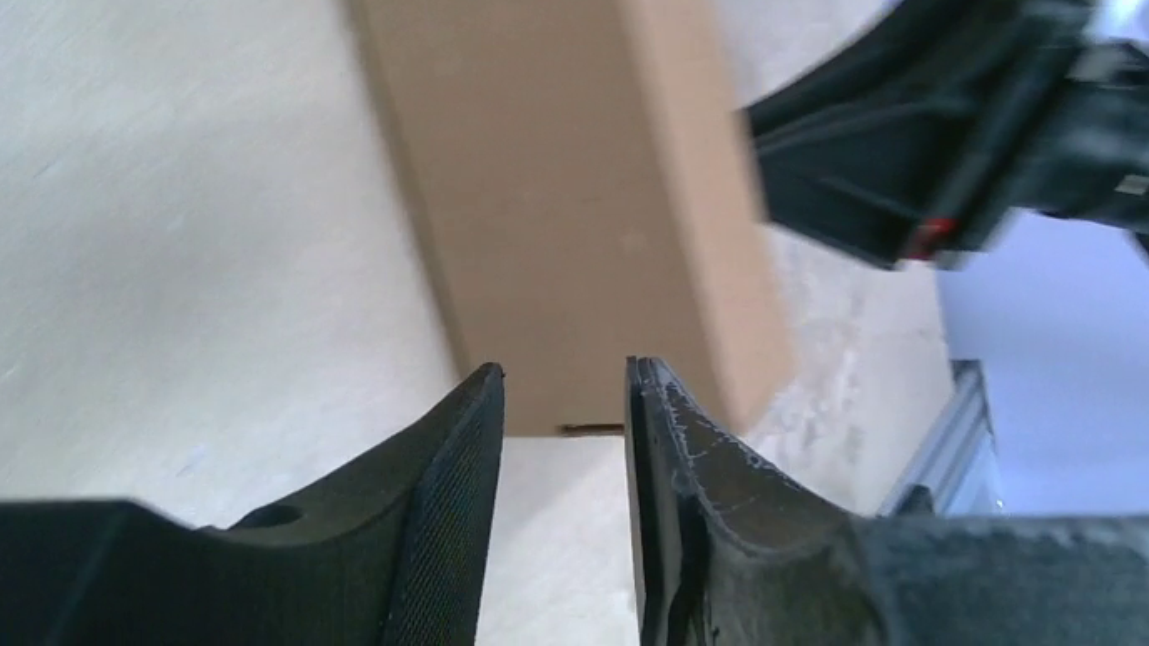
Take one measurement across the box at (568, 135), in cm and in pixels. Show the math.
Actual size: about 11.0 cm
Edges: (400, 177), (735, 94)
Size in pixels = sqrt((735 - 400)^2 + (177 - 94)^2) = 345 px
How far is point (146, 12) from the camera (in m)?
0.180
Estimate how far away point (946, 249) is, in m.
0.249
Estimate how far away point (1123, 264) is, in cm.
59.1
